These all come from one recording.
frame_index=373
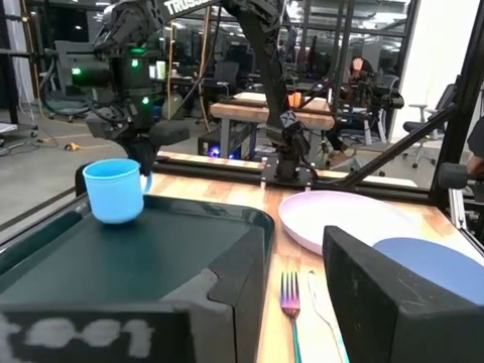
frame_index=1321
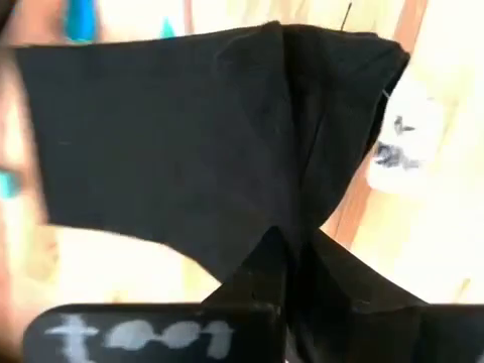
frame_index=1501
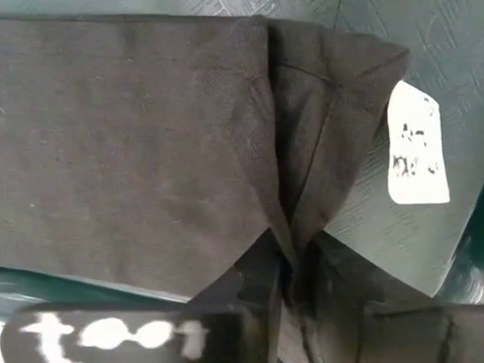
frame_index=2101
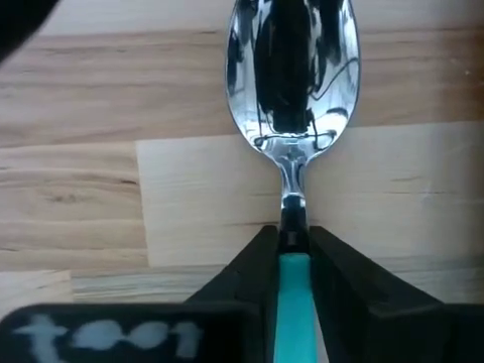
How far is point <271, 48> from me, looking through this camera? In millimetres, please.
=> approx. 94 mm
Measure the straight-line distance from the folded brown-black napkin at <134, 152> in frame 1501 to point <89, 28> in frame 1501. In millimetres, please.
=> approx. 48 mm
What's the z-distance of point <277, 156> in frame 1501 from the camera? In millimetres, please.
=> approx. 119 mm
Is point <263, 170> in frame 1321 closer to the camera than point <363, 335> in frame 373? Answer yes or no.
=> no
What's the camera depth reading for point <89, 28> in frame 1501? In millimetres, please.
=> approx. 125 mm
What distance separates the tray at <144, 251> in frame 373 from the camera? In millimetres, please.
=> approx. 505 mm
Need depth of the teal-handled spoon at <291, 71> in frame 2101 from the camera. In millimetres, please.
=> approx. 95 mm
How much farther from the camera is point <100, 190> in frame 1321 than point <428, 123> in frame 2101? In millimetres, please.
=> 129 mm
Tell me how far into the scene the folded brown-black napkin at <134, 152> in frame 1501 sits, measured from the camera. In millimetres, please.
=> approx. 139 mm
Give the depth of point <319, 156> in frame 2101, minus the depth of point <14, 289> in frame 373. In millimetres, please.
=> -314 mm
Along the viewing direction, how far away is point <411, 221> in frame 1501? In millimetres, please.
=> approx. 131 mm
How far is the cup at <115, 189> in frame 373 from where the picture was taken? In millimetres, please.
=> approx. 547 mm
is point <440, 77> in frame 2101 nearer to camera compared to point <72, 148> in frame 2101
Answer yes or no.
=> yes
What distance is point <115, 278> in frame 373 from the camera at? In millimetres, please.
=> approx. 443 mm
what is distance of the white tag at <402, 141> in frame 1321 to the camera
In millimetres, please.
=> approx. 167 mm
